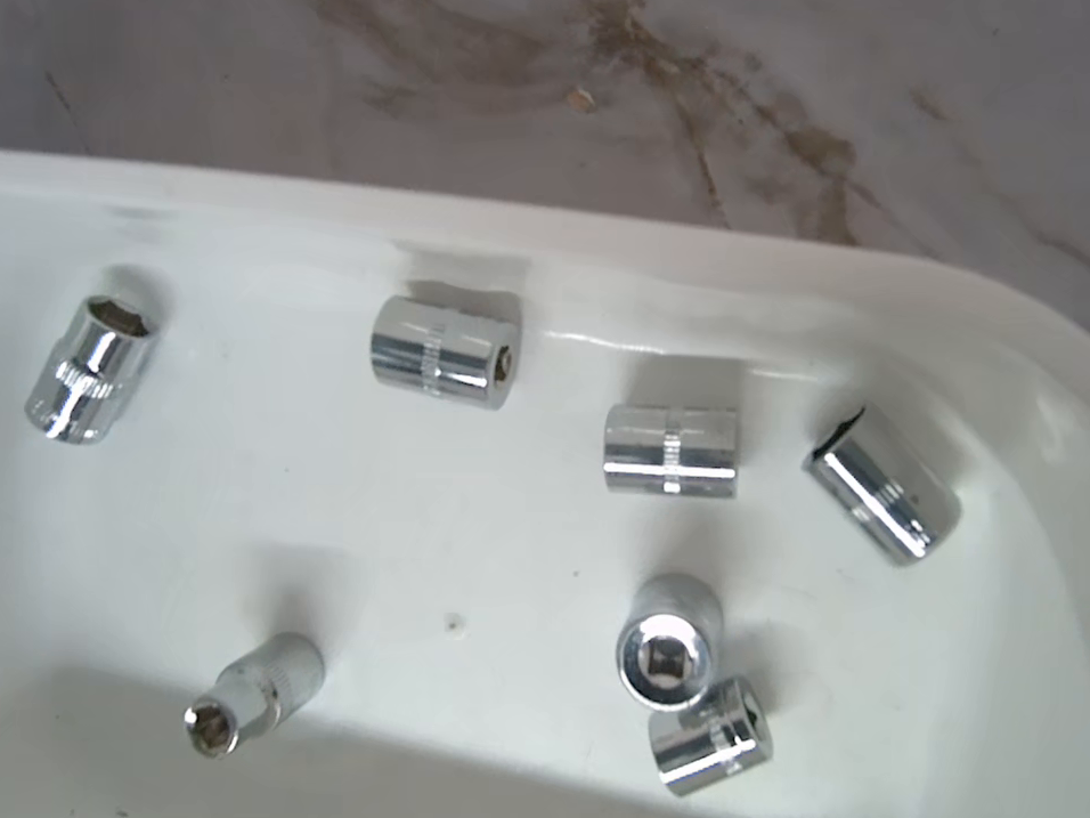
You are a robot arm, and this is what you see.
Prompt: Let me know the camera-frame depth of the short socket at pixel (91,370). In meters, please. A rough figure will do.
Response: 0.17

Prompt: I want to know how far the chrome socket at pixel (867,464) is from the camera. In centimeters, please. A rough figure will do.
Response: 14

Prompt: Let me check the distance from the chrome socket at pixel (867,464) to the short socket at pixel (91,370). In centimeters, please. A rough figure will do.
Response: 17

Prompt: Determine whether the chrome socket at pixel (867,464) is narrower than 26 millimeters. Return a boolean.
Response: True

